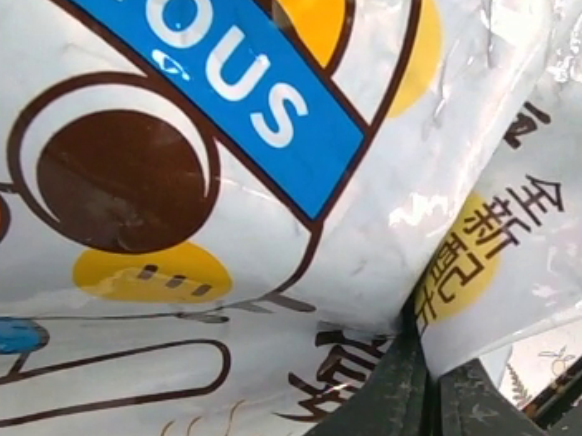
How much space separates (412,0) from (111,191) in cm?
5.0

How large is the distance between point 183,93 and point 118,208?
0.78 inches

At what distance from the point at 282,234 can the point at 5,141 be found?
0.039 meters

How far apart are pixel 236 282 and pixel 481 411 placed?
0.045 m

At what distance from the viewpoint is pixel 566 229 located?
0.356 feet

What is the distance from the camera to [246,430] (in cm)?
16.2

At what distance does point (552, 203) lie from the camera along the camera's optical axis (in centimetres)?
11.1

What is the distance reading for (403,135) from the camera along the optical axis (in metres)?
0.107

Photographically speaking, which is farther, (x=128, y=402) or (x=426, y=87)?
(x=128, y=402)

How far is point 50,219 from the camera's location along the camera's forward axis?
0.111 meters

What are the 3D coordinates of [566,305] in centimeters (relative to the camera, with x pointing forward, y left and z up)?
(10.3, -4.2, -1.3)

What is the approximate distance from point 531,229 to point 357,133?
0.032 m

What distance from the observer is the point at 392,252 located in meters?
0.115

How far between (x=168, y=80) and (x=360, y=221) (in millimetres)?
34

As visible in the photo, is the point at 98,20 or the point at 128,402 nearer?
the point at 98,20

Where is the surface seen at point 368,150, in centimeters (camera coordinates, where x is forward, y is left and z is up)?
(10.7, -1.2, 1.0)

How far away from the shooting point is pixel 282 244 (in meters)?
0.113

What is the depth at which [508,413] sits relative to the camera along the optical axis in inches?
3.67

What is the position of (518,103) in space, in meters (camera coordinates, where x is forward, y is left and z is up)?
(0.107, -0.035, 0.018)

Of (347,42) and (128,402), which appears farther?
(128,402)

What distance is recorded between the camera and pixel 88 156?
10.5 cm
